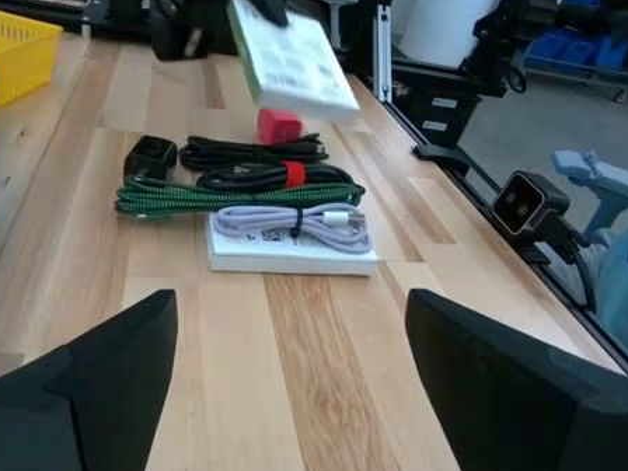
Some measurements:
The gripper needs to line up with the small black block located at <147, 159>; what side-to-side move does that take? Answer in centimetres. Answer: I'd say 9.6 centimetres left.
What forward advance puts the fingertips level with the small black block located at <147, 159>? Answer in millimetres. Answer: Still 259 millimetres.
